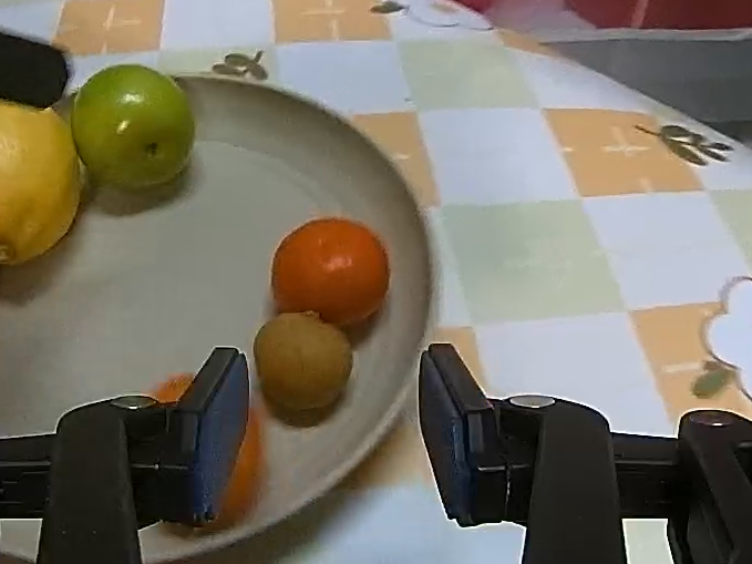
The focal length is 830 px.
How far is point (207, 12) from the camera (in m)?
0.41
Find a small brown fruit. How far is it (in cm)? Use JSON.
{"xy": [302, 362], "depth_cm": 22.9}
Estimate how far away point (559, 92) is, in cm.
36.1
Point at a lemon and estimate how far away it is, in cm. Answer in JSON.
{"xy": [3, 182], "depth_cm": 25.7}
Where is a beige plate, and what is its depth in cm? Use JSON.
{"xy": [372, 174], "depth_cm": 28.7}
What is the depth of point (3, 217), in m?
0.26
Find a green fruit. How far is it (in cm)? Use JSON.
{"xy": [131, 126], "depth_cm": 28.6}
